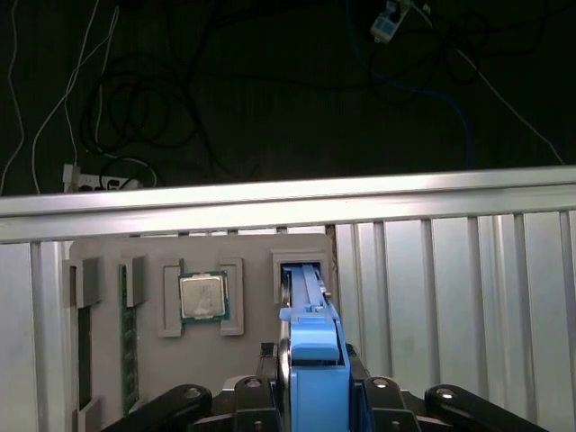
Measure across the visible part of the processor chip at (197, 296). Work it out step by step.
Real size ≈ 3.5 cm
Edges: (180, 297), (227, 295)
Size in the image = √((227 - 180)² + (297 - 295)²) = 47 px
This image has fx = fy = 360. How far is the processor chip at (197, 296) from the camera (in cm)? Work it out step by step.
Depth = focal length · real size / size in the image = 360 · 3.5 / 47 = 26.8 cm
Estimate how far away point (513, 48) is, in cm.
116.0
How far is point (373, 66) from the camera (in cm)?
114.4
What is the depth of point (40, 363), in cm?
28.3
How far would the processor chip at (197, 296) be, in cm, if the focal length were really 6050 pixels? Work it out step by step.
Depth = focal length · real size / size in the image = 6050 · 3.5 / 47 = 450.5 cm
